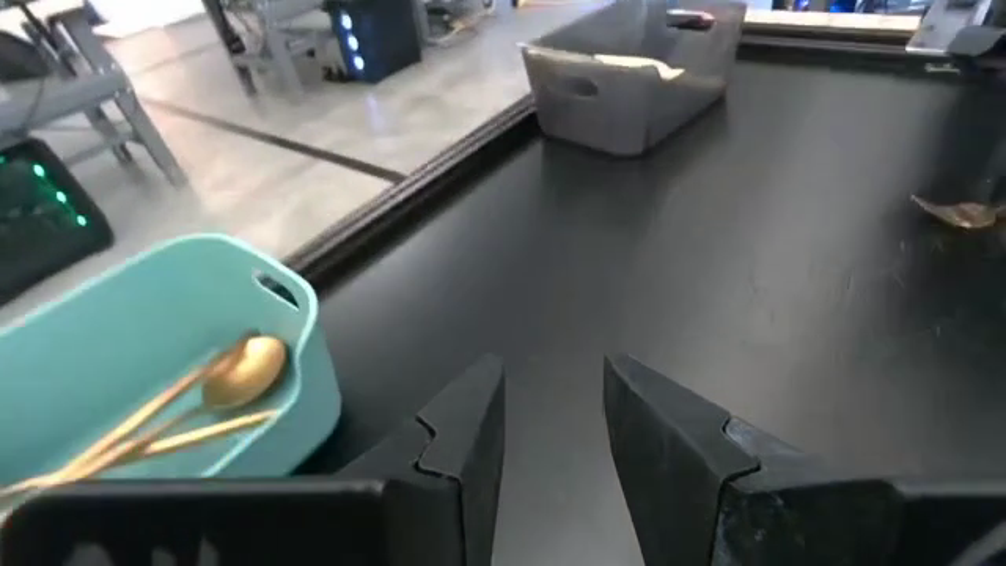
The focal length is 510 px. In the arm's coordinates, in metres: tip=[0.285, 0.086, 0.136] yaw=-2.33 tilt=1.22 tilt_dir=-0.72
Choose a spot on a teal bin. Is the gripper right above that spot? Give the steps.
Teal bin: at (110, 343)
Going straight down, the gripper lands: below the picture
Gap right in the picture ≈ -0.254 m
Gap up in the picture ≈ 0.131 m
Picture right, in the arm's axes = (cos(yaw), sin(yaw)) = (cos(-2.33), sin(-2.33)) = (-0.688, -0.725)
Picture up, in the arm's axes = (-sin(yaw), cos(yaw)) = (0.725, -0.688)
Move = gap right * picture right + gap up * picture up = -0.254 * (-0.688, -0.725) + 0.131 * (0.725, -0.688) = (0.270, 0.094) m
New position = tip + move = (0.285, 0.086) + (0.270, 0.094) = (0.555, 0.180) m
Length of the move = sqrt(0.270^2 + 0.094^2) = 0.286 m
Lined up (within 0.02 m)? 0.286 >= 0.02, so no
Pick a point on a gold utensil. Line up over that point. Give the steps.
Gold utensil: at (965, 214)
Going straight down, the gripper lands: below the picture
Gap right in the picture ≈ 0.284 m
Gap up in the picture ≈ 0.220 m
Picture right, in the arm's axes = (cos(yaw), sin(yaw)) = (cos(-2.33), sin(-2.33)) = (-0.688, -0.725)
Picture up, in the arm's axes = (-sin(yaw), cos(yaw)) = (0.725, -0.688)
Move = gap right * picture right + gap up * picture up = 0.284 * (-0.688, -0.725) + 0.220 * (0.725, -0.688) = (-0.036, -0.357) m
New position = tip + move = (0.285, 0.086) + (-0.036, -0.357) = (0.249, -0.271) m
Length of the move = sqrt((-0.036)^2 + (-0.357)^2) = 0.359 m
Lined up before the move (within 0.02 m)? 0.359 >= 0.02, so no
